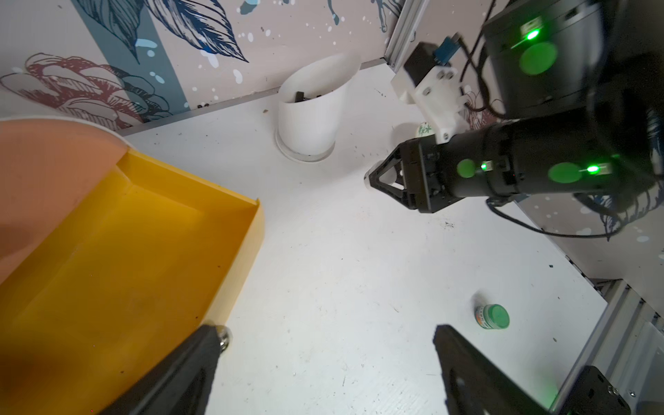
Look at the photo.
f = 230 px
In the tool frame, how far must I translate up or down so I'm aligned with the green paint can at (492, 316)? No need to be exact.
Down by 0.22 metres
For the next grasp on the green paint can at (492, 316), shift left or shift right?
Right
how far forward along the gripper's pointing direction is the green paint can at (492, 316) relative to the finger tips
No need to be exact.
0.18 metres
